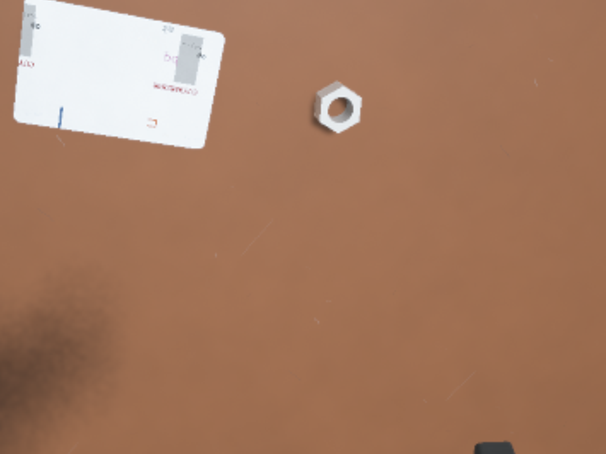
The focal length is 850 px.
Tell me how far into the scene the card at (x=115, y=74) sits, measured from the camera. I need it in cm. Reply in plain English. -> Seen from the camera, the card at (x=115, y=74) lies at a depth of 38.1 cm.
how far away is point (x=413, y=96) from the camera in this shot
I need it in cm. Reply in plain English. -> From where the picture was taken, point (x=413, y=96) is about 42.3 cm away.
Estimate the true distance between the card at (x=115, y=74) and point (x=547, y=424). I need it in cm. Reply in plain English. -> A straight line from the card at (x=115, y=74) to point (x=547, y=424) would be 34.2 cm long.
